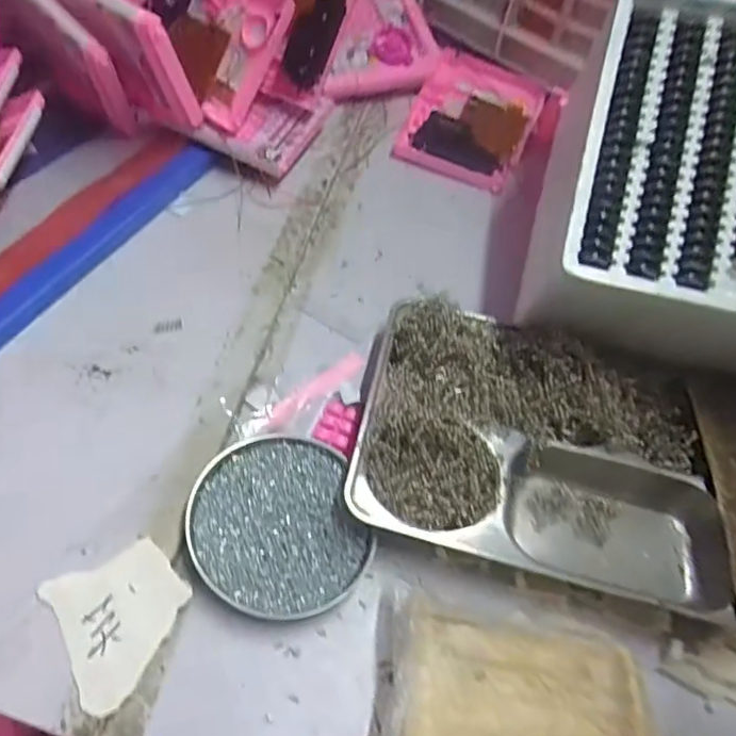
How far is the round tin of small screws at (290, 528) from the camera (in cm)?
45.0
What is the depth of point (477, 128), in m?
0.69
